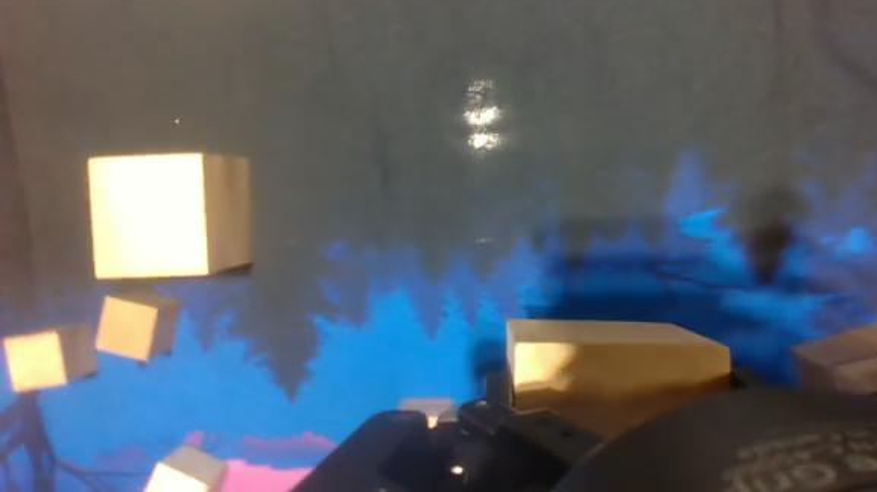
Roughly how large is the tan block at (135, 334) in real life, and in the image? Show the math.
True span: about 3.6 cm
Opposite edges: (130, 358), (145, 293)
Apparent span = sqrt((145 - 130)^2 + (358 - 293)^2) = 67 px
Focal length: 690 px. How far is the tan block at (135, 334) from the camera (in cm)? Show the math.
Distance from the camera = focal length * true span / apparent span = 690 * 3.6 / 67 = 37.1 cm
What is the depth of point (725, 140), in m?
0.392
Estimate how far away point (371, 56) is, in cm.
39.1
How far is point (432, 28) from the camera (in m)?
0.389
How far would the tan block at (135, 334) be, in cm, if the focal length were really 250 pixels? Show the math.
Distance from the camera = focal length * true span / apparent span = 250 * 3.6 / 67 = 13.4 cm
